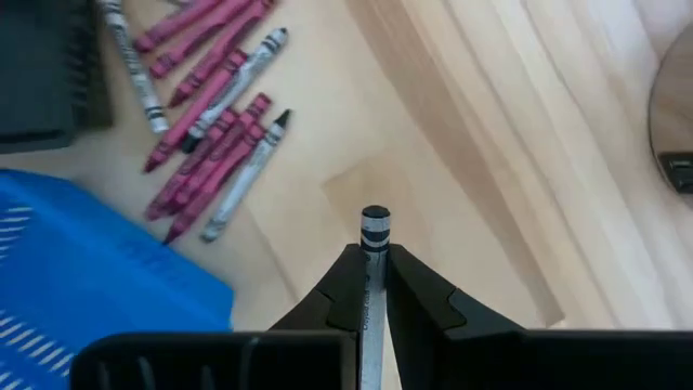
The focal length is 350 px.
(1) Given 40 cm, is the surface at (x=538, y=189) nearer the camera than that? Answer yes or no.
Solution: Yes.
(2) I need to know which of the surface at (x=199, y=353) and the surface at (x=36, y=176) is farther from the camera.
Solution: The surface at (x=36, y=176).
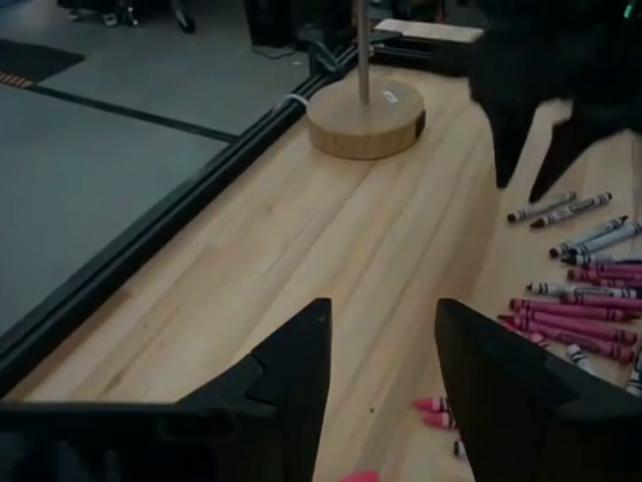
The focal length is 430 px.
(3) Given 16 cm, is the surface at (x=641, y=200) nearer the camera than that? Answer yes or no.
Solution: No.
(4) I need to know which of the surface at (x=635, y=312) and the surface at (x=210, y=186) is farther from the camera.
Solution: The surface at (x=210, y=186).
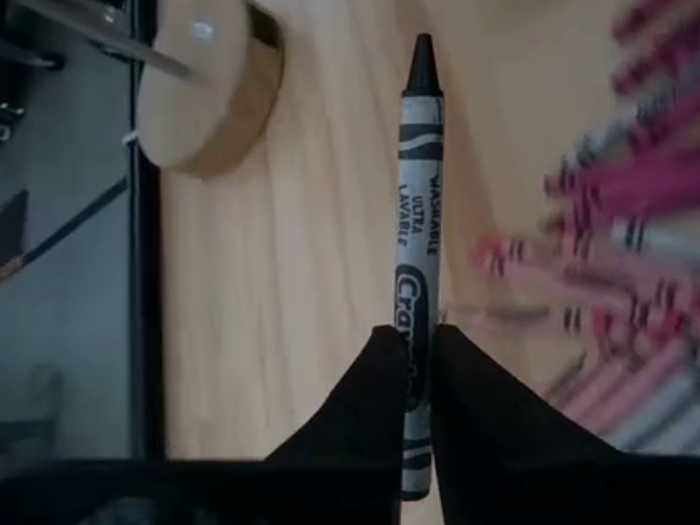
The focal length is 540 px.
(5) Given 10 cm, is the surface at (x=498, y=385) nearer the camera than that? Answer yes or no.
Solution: Yes.
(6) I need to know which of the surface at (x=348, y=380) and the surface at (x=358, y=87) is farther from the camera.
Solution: The surface at (x=358, y=87).
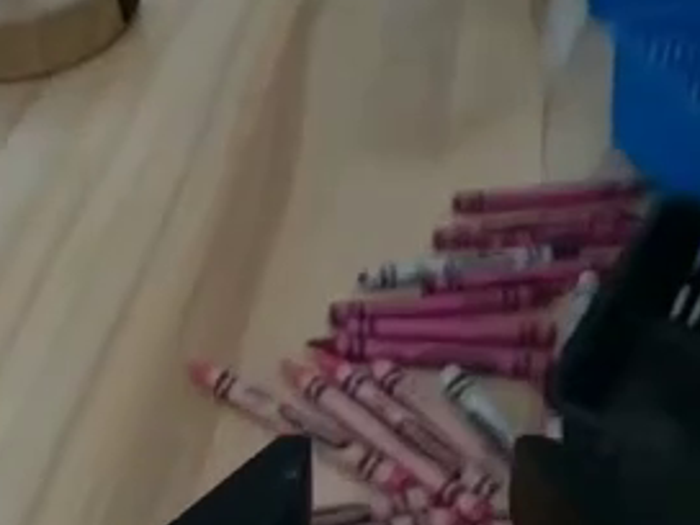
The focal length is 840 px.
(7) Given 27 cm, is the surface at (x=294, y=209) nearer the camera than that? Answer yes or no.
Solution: No.
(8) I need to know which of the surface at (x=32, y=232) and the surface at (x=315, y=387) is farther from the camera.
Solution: The surface at (x=32, y=232).
